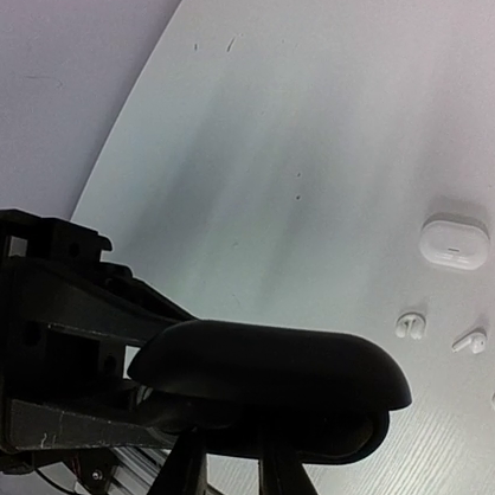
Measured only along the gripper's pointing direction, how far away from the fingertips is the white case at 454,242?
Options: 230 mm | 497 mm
230 mm
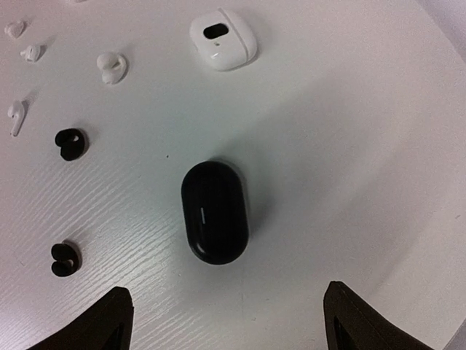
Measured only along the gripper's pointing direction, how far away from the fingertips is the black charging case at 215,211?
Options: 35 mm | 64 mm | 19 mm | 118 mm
64 mm
